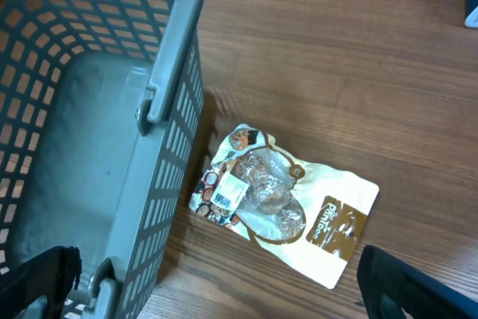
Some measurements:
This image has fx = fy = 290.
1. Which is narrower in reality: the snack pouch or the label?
The label
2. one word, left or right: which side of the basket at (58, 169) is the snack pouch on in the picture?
Right
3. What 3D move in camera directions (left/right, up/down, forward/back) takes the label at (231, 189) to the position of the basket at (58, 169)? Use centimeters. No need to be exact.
Left by 27 cm, up by 3 cm and forward by 4 cm
